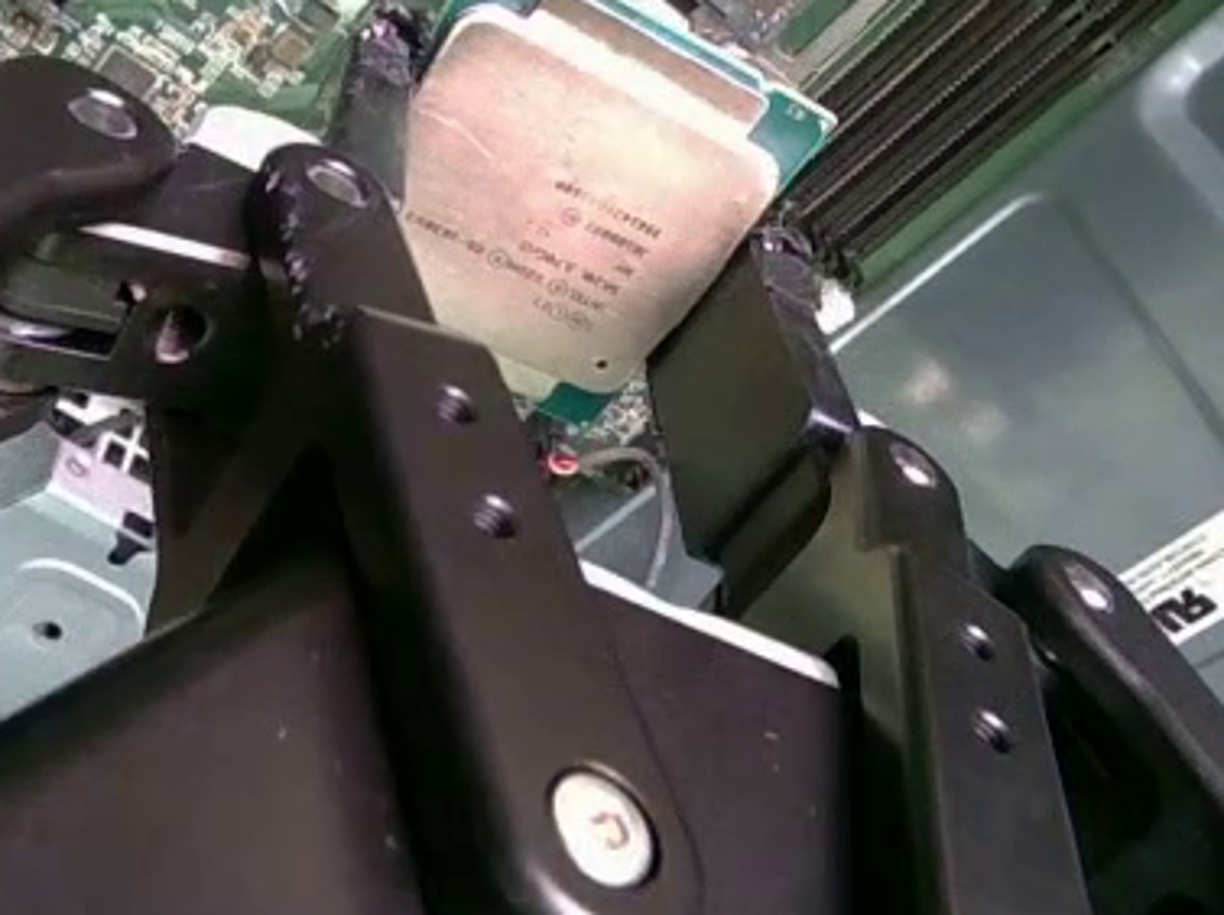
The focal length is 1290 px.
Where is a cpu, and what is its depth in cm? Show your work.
Pixel: (569, 231)
Edges: (412, 89), (715, 278)
Span in the image = √((715 − 412)² + (278 − 89)²) = 357 px
Physical span ≈ 4.3 cm
Depth = focal length × physical span ÷ span in the image = 1290 × 4.3 ÷ 357 = 15.5 cm
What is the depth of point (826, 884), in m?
0.08
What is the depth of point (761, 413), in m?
0.14
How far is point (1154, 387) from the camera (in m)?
0.23
